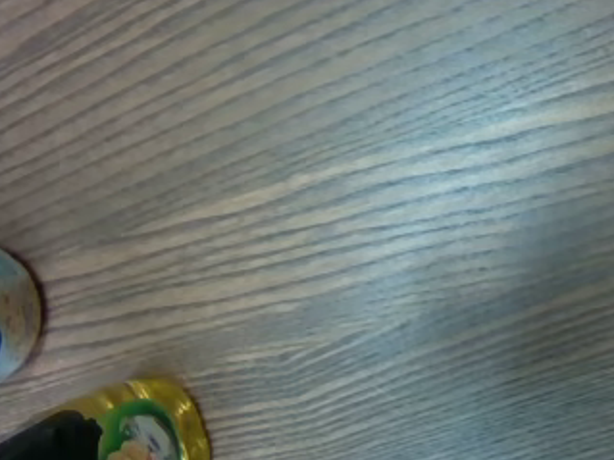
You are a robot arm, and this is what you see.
The surface at (511, 270) is how far from the camera? (in centimeters)
Answer:
24.9
What's the distance to the surface at (170, 353) from the camera position? (in centimeters)
Answer:
29.9
What's the camera depth reading for the surface at (295, 391)? (in centimeters)
Answer:
28.1
